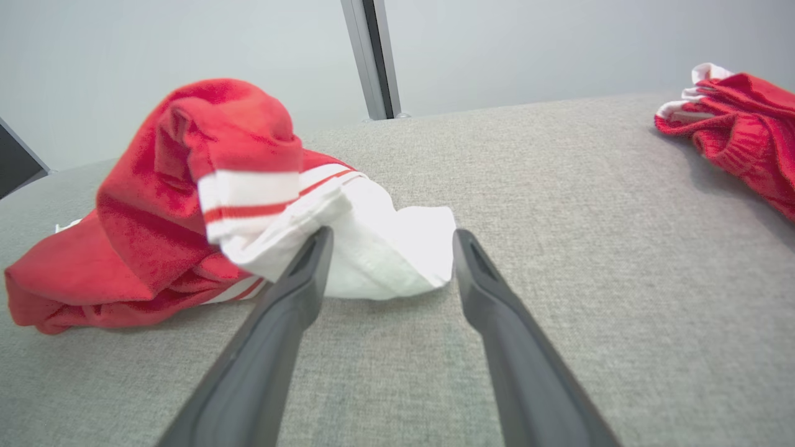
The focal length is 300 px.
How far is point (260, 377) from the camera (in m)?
0.061
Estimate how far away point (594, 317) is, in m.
0.132
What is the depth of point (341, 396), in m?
0.126
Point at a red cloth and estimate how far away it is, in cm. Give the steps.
Location: (114, 290)
Edges: (108, 176), (239, 297)
Apparent size = √((239 - 108)² + (297 - 176)²) = 178 px
Real size ≈ 8.3 cm
Depth = focal length × real size / apparent size = 300 × 8.3 / 178 = 14.0 cm
